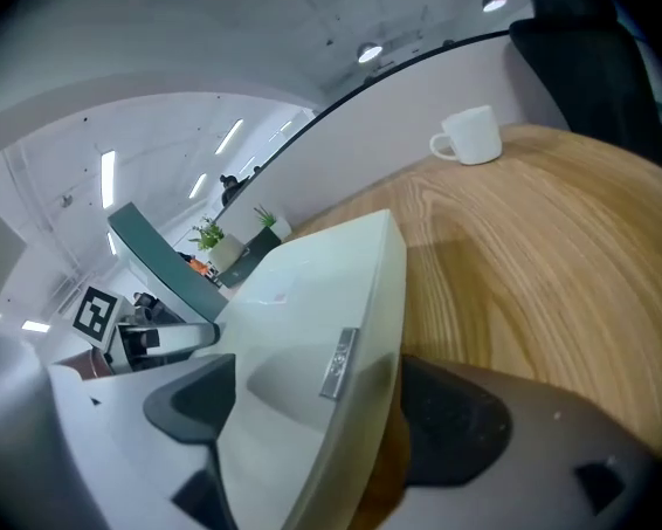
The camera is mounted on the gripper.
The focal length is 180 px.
Q1. Depth reading at the point at (208, 142)? Answer in cm. Digits only.
A1. 376.6

Q2. Find any box. Give the pixel, then the depth in cm.
A2. (303, 302), 11.7 centimeters

Q3. Tell me if the point at (300, 205) is beyond 25 centimeters from the camera. (yes/no)
A3. Yes

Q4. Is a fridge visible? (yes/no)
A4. No

